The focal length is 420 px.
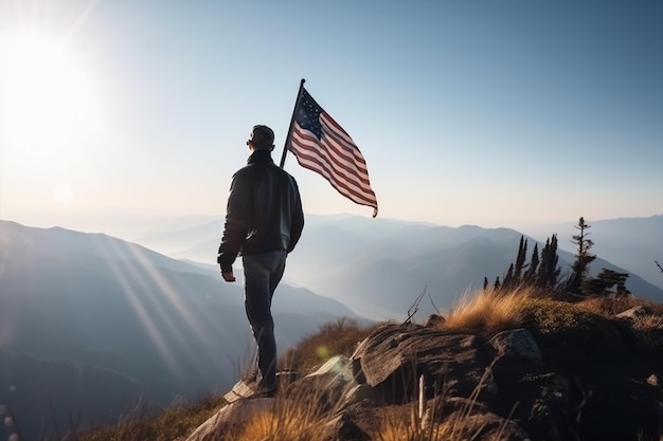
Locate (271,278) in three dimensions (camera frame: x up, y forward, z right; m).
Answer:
(-0.78, 5.61, -0.81)

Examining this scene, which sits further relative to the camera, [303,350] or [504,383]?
[303,350]

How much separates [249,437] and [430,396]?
201 centimetres

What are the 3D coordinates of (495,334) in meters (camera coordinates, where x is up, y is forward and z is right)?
(-1.57, 5.73, 2.25)

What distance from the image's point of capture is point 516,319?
599 centimetres

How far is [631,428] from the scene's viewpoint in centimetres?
392

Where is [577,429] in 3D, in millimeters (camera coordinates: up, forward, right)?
(-1915, 3805, 2249)

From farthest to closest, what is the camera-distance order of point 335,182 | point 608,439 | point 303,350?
point 303,350 > point 335,182 > point 608,439

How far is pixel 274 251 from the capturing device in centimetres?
528

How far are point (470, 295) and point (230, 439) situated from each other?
241 inches

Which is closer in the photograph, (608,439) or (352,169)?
(608,439)

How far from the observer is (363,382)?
552cm

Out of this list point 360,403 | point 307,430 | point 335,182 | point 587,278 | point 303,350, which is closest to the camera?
point 307,430

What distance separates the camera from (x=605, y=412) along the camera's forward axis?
416cm

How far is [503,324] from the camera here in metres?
6.00

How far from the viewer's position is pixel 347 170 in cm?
865

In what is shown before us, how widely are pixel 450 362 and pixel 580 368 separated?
1635mm

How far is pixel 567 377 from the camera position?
186 inches

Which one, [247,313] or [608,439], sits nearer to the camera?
[608,439]

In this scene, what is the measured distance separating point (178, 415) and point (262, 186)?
4.84m

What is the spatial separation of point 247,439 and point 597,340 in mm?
4703

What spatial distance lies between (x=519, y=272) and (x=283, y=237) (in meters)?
11.6

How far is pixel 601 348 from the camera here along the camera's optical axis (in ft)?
17.8
